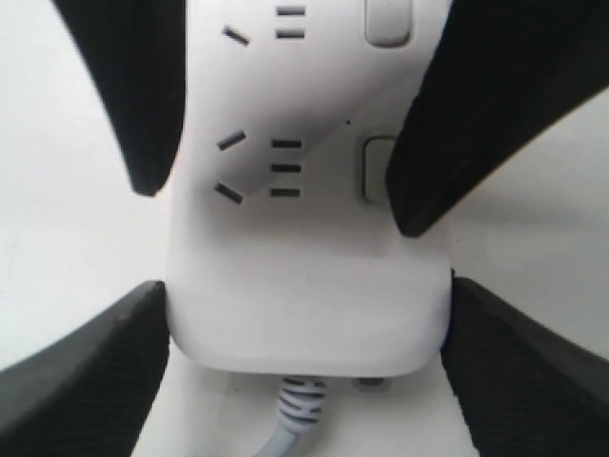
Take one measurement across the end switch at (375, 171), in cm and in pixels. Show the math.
True span ~ 1.7 cm
Edge pixels: (371, 202), (380, 136)
Span in pixels = sqrt((380 - 371)**2 + (202 - 136)**2) = 67 px
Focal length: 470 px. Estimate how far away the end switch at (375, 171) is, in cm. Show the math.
Depth = focal length * true span / span in pixels = 470 * 1.7 / 67 = 11.9 cm
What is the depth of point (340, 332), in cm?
10.9
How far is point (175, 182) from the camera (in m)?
0.119
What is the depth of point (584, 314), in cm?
13.9
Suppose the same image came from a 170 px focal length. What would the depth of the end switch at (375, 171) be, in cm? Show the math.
Depth = focal length * true span / span in pixels = 170 * 1.7 / 67 = 4.3 cm
